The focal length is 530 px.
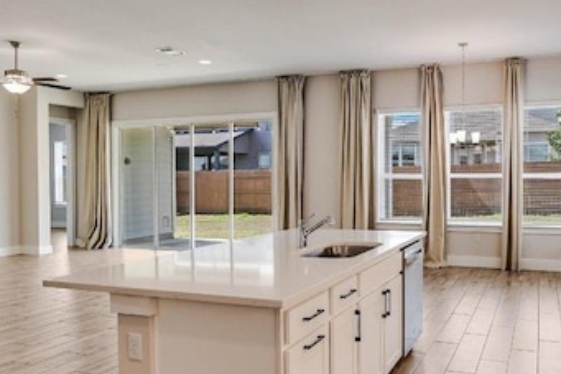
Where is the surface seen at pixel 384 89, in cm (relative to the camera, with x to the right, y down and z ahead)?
(159, -147, 781)

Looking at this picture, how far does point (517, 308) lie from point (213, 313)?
3.85m

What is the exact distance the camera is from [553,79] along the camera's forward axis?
6.63 m

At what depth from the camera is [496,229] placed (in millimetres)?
7069

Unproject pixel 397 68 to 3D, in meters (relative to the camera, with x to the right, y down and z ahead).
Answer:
(1.75, -1.77, 7.64)

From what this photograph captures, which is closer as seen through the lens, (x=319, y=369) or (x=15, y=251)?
(x=319, y=369)

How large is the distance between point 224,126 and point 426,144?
12.3ft

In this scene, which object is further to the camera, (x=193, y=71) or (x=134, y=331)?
(x=193, y=71)

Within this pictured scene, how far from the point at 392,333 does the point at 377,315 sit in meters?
0.39

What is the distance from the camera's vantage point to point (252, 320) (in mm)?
2091

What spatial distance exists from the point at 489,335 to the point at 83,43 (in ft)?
18.3

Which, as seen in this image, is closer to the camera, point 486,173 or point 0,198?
point 486,173

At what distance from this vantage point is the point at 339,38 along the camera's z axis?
238 inches

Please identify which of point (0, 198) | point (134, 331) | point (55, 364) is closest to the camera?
point (134, 331)

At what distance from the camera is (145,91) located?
1017 centimetres

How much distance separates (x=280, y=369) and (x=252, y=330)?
0.61 ft

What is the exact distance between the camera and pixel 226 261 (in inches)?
114

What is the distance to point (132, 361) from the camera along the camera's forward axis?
2.35m

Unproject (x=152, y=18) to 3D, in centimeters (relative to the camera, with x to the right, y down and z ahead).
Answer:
(-125, -168, 552)

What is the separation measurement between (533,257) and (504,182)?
1142 millimetres

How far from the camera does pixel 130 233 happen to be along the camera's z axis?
35.3 ft

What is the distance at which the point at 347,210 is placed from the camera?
7923mm

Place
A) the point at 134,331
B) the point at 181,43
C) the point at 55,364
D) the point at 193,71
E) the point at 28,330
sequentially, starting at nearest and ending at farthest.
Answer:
the point at 134,331 < the point at 55,364 < the point at 28,330 < the point at 181,43 < the point at 193,71
